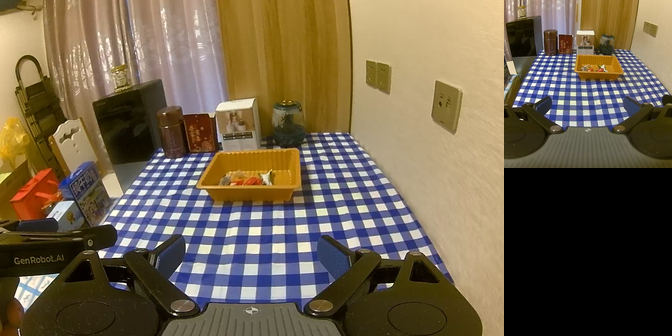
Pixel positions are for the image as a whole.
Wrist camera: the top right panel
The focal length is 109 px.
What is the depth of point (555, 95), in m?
0.50
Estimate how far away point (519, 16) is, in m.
0.83
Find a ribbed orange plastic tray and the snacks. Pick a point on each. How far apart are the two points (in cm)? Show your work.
Ribbed orange plastic tray: at (610, 75), depth ~ 60.9 cm
Snacks: at (600, 70), depth ~ 63.5 cm
Offset across the image ~ 6.4 cm
Depth offset = 63.5 - 60.9 = 2.6 cm
Total distance = sqrt(offset across the image**2 + depth offset**2) = sqrt(6.4**2 + 2.6**2) = 6.9 cm
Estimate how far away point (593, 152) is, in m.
0.04
